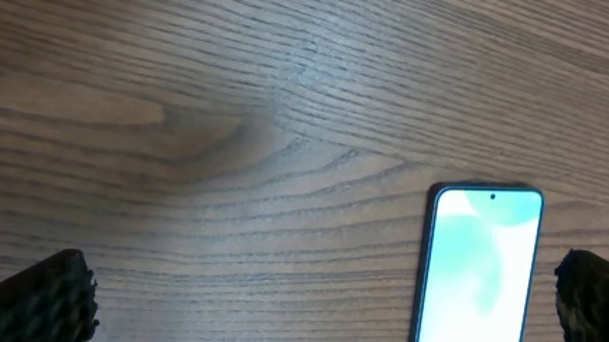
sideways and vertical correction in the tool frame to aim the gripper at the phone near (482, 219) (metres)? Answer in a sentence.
The alignment correction needed for the phone near (482, 219) in the gripper's own frame is 0.099 m right and 0.099 m down.
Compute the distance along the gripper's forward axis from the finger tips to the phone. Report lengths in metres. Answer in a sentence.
The approach depth from the fingertips to the phone is about 0.140 m.
